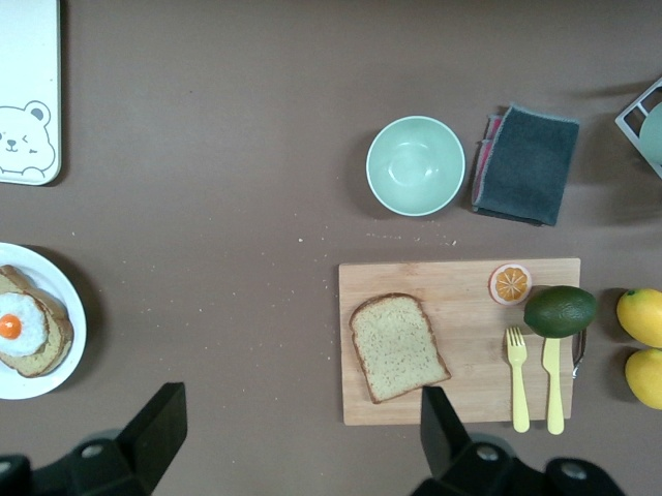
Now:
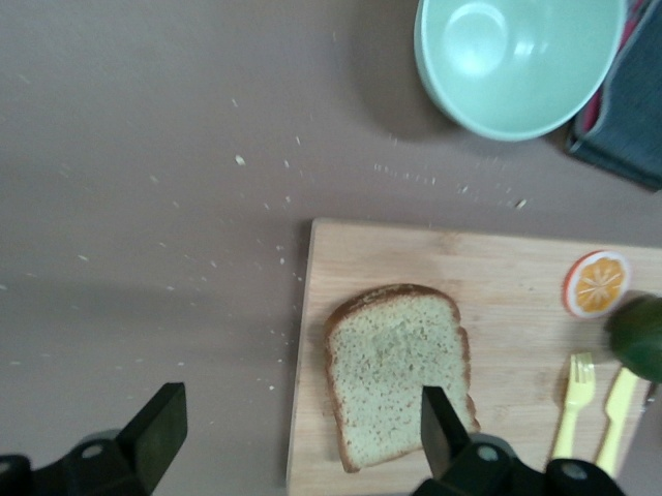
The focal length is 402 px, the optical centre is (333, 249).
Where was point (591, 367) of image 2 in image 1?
[520, 336]
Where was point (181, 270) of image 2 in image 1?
[278, 295]
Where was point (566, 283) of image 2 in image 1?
[489, 285]
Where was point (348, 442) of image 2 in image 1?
[371, 384]
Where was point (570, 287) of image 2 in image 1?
[492, 287]
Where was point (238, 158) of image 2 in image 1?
[300, 239]
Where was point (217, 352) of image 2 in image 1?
[298, 338]
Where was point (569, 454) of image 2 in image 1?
[525, 398]
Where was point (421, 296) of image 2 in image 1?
[397, 297]
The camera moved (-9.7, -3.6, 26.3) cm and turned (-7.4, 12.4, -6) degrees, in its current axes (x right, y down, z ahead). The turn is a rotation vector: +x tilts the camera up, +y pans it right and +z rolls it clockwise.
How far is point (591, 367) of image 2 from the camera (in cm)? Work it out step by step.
In image 1: (520, 336)
Lens distortion: small
With the camera's turn undone = (520, 336) rotated by (7.4, -12.4, 6) degrees = (413, 292)
Shift in x = 413 - 591 = -178 px
Pixels from centre = 413 - 333 = 80 px
Depth = (focal length × move right - pixels from centre × move ahead) / shift = (402 × (-9.7) - 80 × 26.3) / (-178) = (-3899.4 - 2104) / (-178) = -6003.4 / (-178) = 33.7 cm
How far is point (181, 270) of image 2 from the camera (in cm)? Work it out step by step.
In image 1: (278, 295)
Lens distortion: small
With the camera's turn undone = (278, 295) rotated by (7.4, -12.4, 6) degrees = (184, 233)
Shift in y = 233 - 270 = -37 px
Pixels from centre = 233 - 249 = -16 px
Depth = (focal length × move down - pixels from centre × move ahead) / shift = (402 × (-3.6) - (-16) × 26.3) / (-37) = (-1447.2 - (-420.8)) / (-37) = -1026.4 / (-37) = 27.7 cm
